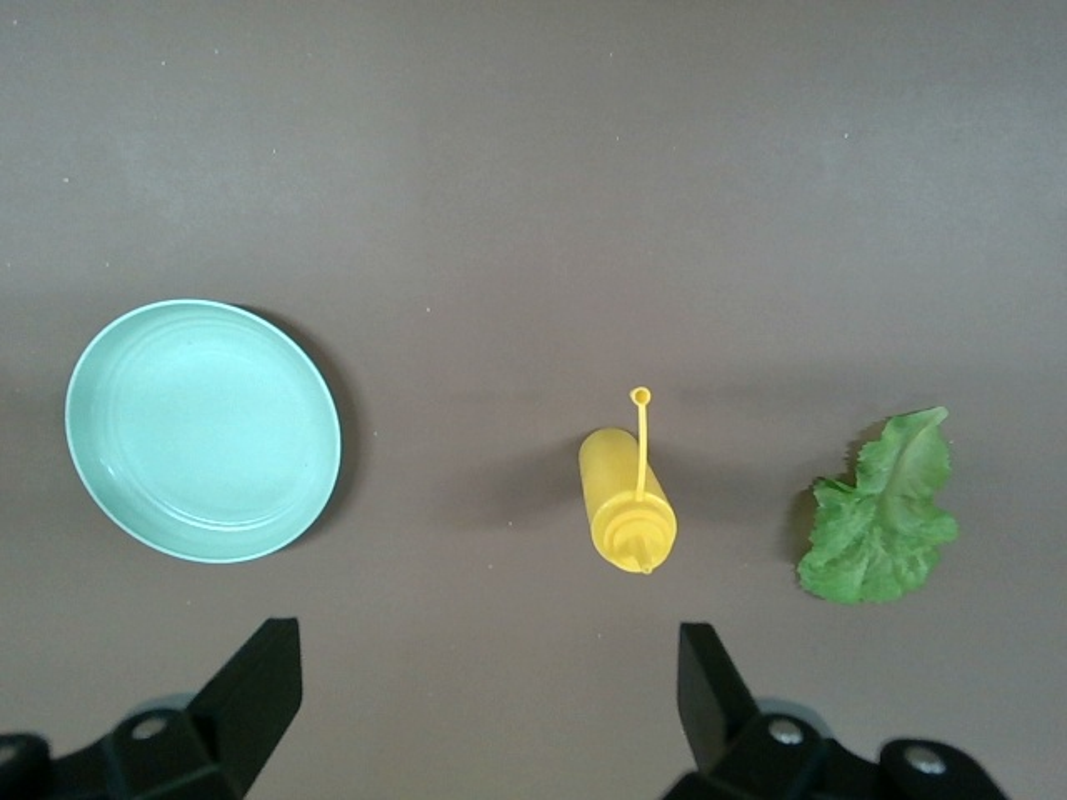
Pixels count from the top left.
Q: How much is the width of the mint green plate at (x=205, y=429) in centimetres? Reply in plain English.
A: Somewhere near 19.8 cm.
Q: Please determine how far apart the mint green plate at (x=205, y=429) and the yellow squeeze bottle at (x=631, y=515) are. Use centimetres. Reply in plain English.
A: Around 33.3 cm.
